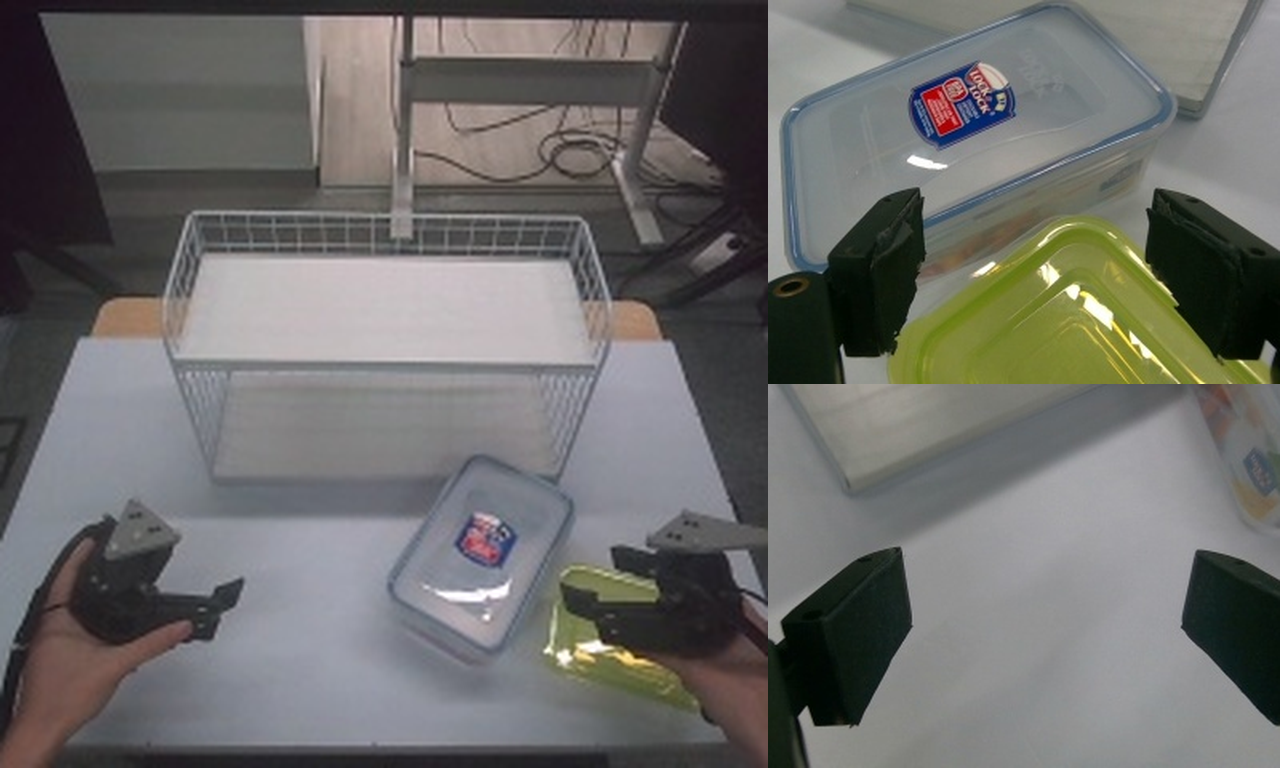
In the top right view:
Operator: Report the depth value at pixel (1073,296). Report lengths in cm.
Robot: Approx. 19 cm.
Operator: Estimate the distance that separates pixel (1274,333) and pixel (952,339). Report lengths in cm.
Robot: Approx. 15 cm.
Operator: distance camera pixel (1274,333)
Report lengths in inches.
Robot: Approx. 3 in.
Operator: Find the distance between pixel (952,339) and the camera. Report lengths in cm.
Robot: Approx. 18 cm.
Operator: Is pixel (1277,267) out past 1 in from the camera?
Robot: Yes.
